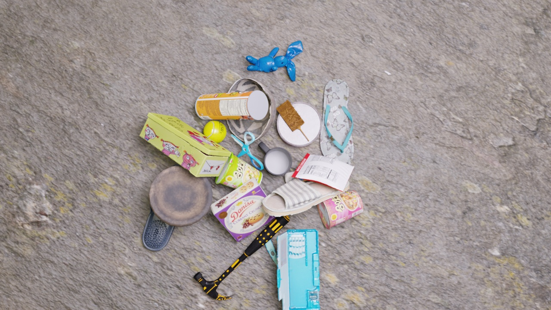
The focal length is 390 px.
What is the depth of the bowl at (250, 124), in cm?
111.9
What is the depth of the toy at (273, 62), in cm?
115.2
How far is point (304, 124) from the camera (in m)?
1.131
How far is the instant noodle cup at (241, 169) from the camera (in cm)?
111.4
